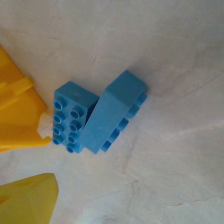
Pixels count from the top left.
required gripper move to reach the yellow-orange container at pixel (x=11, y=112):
110 mm to the left, 5 mm up, 69 mm forward
